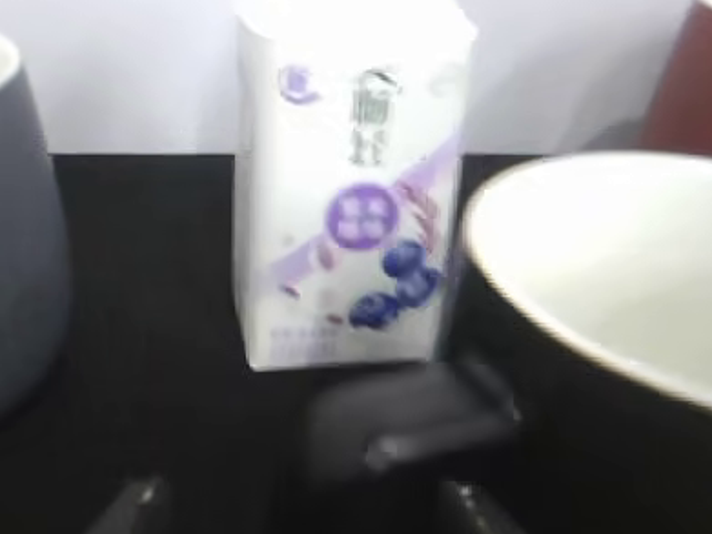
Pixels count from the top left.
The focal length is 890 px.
* **the spot at (88, 117) or the spot at (368, 356) farther away:** The spot at (88, 117)
* **the spot at (224, 250) depth estimate:** 0.30 m
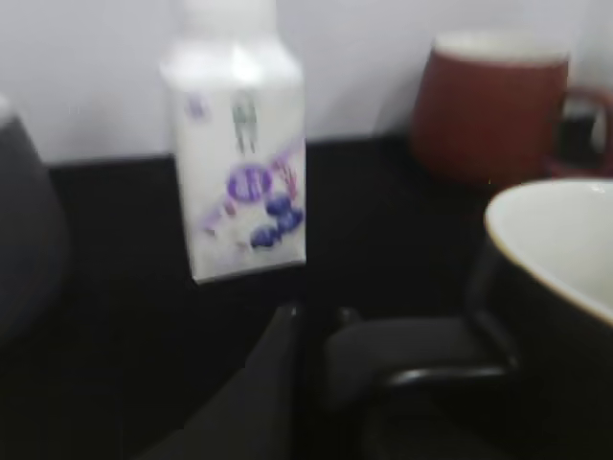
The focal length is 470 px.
* **the spot at (205, 313) or the spot at (470, 190) farther away:** The spot at (470, 190)
* **the spot at (329, 33) depth estimate:** 0.33 m
